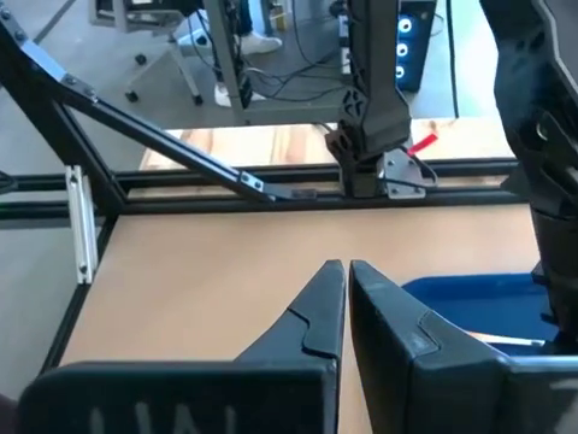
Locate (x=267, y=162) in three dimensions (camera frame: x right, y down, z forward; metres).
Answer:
(-0.033, -0.088, 0.633)

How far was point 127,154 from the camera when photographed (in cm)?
68.3

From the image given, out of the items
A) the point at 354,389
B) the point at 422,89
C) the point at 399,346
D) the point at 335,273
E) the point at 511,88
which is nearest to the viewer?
the point at 399,346

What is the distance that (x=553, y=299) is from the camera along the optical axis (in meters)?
0.266

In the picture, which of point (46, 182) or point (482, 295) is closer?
point (482, 295)

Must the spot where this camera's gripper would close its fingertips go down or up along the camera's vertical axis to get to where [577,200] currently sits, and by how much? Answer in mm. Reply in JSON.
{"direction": "up", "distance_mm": 27}

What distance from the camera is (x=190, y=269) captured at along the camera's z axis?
525 millimetres

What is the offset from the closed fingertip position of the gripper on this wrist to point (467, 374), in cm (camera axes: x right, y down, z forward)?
(0.2, 0.0, -6.5)

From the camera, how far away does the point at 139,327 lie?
1.584 feet

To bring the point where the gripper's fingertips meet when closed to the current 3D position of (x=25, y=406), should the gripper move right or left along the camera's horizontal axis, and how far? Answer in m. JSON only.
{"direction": "left", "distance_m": 0.041}

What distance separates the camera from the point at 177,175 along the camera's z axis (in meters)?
0.613

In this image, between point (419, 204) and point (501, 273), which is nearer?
point (501, 273)

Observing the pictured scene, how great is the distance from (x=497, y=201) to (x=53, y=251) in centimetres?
68.3

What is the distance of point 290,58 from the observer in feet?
6.642

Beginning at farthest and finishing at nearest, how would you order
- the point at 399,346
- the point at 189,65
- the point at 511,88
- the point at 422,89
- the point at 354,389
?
1. the point at 189,65
2. the point at 422,89
3. the point at 354,389
4. the point at 511,88
5. the point at 399,346

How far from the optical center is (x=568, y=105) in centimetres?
19.1

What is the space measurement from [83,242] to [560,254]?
532mm

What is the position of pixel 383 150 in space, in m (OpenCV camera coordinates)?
(0.112, -0.079, 0.455)

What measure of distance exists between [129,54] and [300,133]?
2.459 m

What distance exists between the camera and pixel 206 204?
576 mm

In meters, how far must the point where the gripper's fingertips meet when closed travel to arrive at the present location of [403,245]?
0.417

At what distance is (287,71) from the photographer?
1952 mm

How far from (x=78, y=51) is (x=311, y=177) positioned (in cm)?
289.2

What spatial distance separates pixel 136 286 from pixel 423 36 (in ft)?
5.958

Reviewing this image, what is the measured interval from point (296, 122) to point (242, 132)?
1091 mm

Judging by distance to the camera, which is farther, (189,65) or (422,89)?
(189,65)

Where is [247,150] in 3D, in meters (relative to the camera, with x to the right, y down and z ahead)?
(-0.068, -0.111, 0.656)
